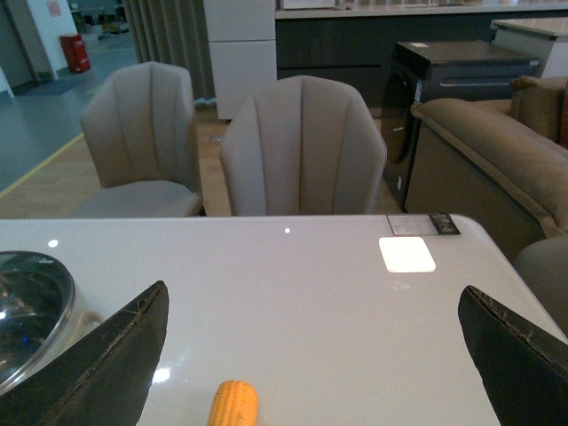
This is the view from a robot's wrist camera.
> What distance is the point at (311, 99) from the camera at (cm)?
About 102.2 centimetres
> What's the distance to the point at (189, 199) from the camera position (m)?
About 1.412 metres
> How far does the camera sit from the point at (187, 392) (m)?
About 0.438 metres
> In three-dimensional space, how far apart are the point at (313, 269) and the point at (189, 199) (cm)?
About 89.0 centimetres
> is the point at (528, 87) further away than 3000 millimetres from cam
No
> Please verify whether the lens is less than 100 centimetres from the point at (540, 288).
Yes
